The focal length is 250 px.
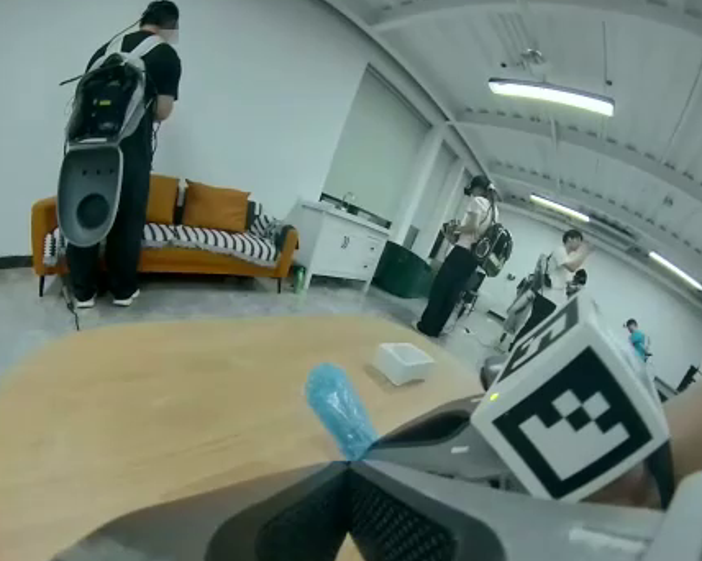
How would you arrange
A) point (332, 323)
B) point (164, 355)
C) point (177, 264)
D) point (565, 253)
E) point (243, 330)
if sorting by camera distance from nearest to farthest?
1. point (164, 355)
2. point (243, 330)
3. point (332, 323)
4. point (177, 264)
5. point (565, 253)

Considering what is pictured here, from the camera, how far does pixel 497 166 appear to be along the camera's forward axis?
4.202 m

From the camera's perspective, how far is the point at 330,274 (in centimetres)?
250.0

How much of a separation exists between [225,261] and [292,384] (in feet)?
4.609

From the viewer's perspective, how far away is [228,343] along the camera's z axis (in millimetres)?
398

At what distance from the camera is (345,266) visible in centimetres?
259.3

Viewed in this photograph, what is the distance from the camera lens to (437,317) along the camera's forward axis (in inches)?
89.88

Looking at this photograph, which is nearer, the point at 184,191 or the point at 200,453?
the point at 200,453

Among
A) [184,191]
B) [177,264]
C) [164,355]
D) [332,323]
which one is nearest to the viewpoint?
[164,355]

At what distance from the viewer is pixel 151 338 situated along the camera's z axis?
0.331 metres

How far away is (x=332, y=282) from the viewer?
9.388 ft

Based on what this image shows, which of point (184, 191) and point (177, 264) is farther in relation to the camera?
point (184, 191)

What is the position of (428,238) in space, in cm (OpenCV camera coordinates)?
(137.5, -76.8, 439.7)

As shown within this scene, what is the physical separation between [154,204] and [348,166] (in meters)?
2.048

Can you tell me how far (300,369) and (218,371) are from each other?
5.49 inches

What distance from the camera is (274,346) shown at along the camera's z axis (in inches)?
17.38

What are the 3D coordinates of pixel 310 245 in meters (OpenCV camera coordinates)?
(-0.366, -0.330, 2.295)

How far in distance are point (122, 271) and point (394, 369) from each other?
1406 mm

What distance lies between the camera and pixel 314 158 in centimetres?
240.7

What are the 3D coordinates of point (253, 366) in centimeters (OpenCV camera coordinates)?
(-16.0, 13.6, 36.7)

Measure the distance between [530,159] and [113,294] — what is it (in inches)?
203.68

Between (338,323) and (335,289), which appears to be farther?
(335,289)

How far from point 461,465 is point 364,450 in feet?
0.314
